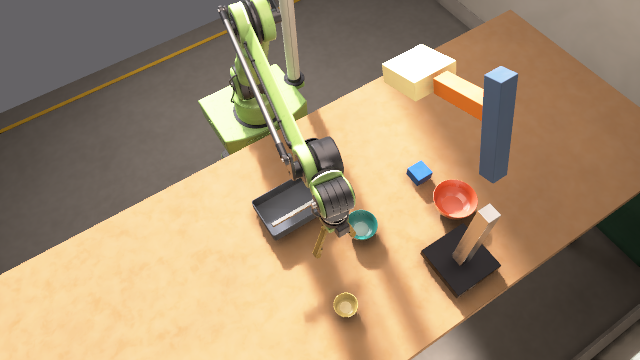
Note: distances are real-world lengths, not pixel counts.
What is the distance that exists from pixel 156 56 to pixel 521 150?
8.355 feet

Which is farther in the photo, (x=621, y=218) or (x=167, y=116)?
(x=167, y=116)

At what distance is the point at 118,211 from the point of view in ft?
8.556

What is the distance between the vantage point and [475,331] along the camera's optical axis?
2.212 metres

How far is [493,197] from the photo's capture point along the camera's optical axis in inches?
63.97

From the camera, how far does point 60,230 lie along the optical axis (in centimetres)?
255.8

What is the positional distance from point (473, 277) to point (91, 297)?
4.011ft

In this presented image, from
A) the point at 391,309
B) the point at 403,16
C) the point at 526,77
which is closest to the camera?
the point at 391,309

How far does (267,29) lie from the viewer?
3.977ft

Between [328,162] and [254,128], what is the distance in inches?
34.76

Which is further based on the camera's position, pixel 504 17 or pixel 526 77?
pixel 504 17

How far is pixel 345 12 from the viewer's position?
11.174 ft

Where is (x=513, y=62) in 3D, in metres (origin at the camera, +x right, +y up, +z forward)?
(0.822, 0.499, 1.951)

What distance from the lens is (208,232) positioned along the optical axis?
5.214 feet

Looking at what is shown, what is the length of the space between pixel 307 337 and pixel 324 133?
30.33 inches

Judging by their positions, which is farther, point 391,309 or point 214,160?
point 214,160

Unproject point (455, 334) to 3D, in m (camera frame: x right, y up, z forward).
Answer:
(0.651, -0.743, 2.208)

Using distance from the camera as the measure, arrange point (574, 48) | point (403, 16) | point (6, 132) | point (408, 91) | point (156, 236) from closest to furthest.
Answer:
point (408, 91)
point (156, 236)
point (574, 48)
point (6, 132)
point (403, 16)

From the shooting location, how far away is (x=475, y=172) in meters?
1.680

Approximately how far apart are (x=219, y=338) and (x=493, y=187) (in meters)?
1.063

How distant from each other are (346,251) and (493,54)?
1.112 meters

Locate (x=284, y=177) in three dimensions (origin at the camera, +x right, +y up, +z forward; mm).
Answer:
(-131, 9, 1694)

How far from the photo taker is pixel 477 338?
219.5 cm
